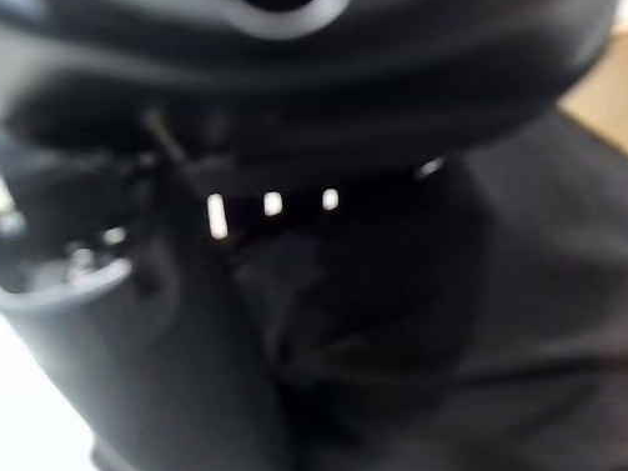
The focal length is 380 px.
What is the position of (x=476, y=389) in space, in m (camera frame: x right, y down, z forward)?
(0.042, 0.040, 0.099)

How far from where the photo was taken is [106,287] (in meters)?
0.054

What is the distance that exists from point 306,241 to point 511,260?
58 mm

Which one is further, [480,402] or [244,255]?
[244,255]

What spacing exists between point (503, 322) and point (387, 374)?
1.31 inches

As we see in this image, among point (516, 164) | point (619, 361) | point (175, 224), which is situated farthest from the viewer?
point (516, 164)

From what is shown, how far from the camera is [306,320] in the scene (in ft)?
0.376

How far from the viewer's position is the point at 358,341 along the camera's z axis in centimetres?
10.8

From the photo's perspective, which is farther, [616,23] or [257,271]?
[257,271]

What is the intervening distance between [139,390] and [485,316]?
0.086 metres

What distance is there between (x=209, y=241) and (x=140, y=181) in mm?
15

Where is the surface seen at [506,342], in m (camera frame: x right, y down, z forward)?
(0.050, 0.028, 0.098)

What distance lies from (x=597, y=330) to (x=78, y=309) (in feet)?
0.381

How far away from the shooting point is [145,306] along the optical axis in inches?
2.09

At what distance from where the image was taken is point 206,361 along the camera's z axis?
0.220 feet

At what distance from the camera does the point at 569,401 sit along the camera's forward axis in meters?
0.093

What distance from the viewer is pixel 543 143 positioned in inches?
4.97

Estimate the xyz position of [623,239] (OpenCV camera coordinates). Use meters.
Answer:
(0.087, 0.001, 0.110)

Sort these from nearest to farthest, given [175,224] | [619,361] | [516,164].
[175,224] < [619,361] < [516,164]

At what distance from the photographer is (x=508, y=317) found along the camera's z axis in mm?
100

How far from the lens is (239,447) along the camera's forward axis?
0.276ft

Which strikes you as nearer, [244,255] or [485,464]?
[485,464]

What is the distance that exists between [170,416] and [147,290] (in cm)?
2.7
